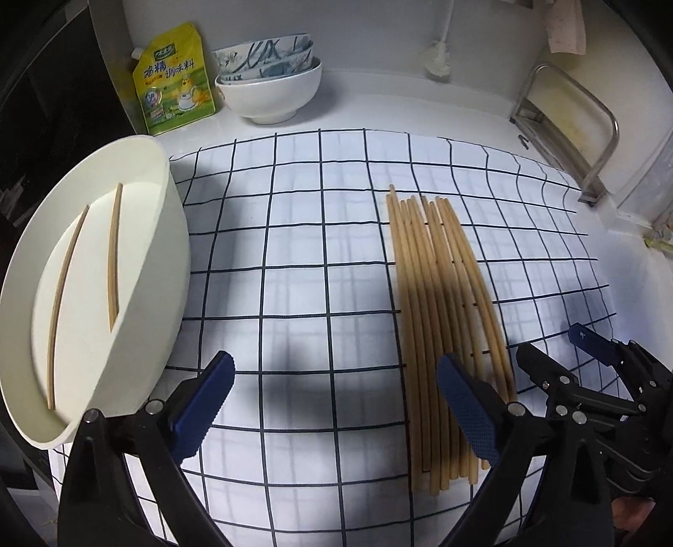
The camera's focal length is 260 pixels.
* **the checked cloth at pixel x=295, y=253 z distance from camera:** 19.8 centimetres
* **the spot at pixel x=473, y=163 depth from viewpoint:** 23.9 centimetres
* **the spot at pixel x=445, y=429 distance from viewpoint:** 14.2 centimetres
